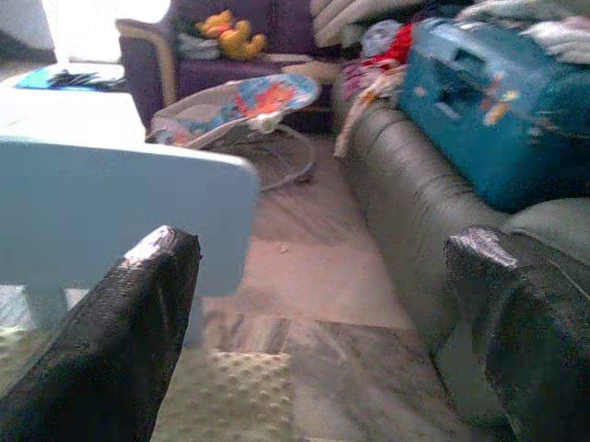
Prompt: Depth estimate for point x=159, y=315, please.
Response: Estimated at 2.9 inches.

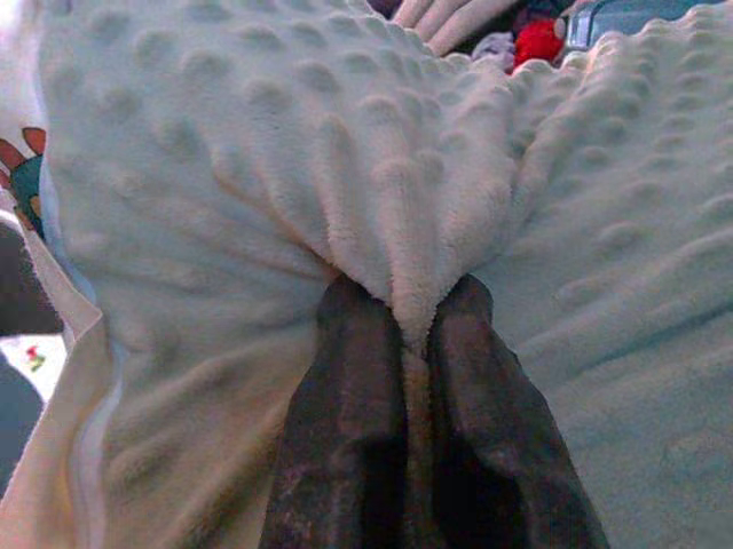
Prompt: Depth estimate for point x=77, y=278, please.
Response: Estimated at 3.7 inches.

